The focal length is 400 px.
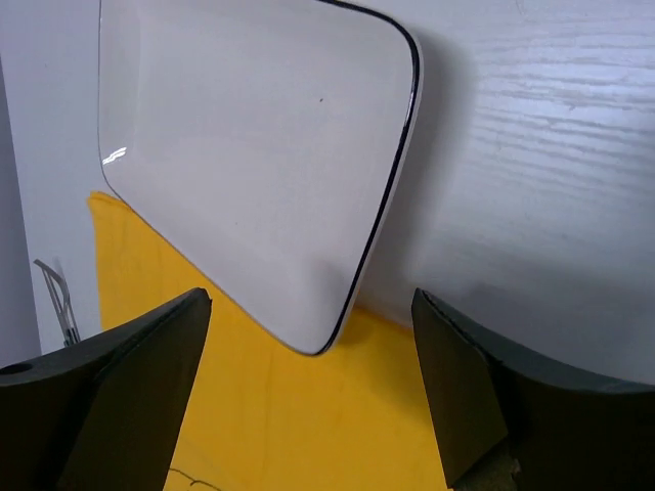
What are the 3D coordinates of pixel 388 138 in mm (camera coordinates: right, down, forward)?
(26, -49, 175)

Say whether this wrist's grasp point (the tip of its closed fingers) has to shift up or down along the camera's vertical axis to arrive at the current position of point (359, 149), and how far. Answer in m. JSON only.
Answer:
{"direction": "up", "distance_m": 0.064}

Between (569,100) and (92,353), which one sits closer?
(92,353)

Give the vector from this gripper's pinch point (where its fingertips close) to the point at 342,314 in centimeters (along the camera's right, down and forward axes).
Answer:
(1.3, 1.1, 2.9)

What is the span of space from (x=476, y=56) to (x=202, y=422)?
0.330m

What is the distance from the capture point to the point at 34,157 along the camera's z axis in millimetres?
502

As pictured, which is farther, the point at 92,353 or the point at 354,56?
the point at 354,56

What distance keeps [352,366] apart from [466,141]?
0.126 m

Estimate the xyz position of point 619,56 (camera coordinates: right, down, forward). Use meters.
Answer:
(0.089, -0.059, 0.121)

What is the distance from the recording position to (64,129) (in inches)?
16.36

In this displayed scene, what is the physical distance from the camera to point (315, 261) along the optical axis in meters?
0.217

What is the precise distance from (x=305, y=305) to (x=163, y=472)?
0.391 feet

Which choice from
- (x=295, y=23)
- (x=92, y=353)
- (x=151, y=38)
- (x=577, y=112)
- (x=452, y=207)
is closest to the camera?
(x=92, y=353)

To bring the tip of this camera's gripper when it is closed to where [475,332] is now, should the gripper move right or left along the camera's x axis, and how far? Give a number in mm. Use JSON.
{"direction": "right", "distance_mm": 43}

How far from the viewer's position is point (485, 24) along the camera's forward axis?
0.142 metres

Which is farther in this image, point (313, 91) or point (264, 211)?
point (264, 211)

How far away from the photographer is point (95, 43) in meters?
0.336

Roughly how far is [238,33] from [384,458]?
24.6cm

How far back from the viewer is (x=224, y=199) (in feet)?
0.850

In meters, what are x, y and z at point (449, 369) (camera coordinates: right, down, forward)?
(0.032, 0.031, 0.104)

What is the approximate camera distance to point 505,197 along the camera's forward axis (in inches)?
5.87

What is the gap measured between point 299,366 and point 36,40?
1.478ft

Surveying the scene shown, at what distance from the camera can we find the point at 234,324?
0.275m

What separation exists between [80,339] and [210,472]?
0.295 m

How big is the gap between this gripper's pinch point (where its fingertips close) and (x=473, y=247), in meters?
0.068

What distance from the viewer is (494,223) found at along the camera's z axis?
0.153 m

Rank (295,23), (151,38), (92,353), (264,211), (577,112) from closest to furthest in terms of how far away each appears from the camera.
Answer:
(92,353) < (577,112) < (295,23) < (264,211) < (151,38)
